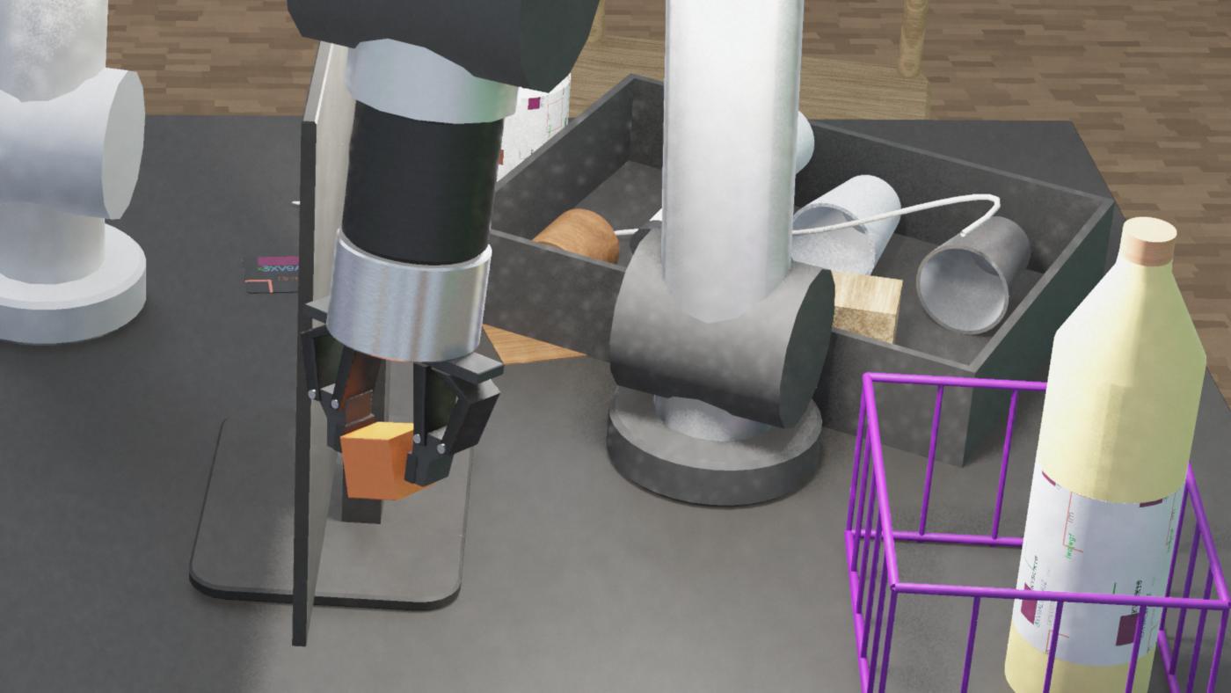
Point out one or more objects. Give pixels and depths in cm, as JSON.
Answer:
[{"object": "cup", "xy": [850, 241], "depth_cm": 242.5}]

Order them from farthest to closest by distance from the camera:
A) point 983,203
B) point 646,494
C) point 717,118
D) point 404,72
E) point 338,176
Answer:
point 983,203, point 646,494, point 717,118, point 338,176, point 404,72

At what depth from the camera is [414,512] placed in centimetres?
206.8

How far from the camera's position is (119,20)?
193.18 inches

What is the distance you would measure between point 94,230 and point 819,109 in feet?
5.211

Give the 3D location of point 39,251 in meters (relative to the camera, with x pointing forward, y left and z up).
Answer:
(2.234, 0.401, 0.066)

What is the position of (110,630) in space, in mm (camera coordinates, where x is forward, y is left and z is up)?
(1949, 307, -173)

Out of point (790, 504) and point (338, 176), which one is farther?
point (790, 504)

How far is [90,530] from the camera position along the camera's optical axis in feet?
6.704

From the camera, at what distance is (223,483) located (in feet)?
6.837

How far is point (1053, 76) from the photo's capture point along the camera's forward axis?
16.243ft

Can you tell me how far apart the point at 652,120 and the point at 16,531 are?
0.700 meters

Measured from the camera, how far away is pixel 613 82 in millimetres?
3738

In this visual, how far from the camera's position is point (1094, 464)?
1850 millimetres

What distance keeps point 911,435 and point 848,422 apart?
0.150 ft

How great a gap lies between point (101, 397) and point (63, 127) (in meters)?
0.185

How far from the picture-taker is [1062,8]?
518.4cm

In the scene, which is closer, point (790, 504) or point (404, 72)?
point (404, 72)
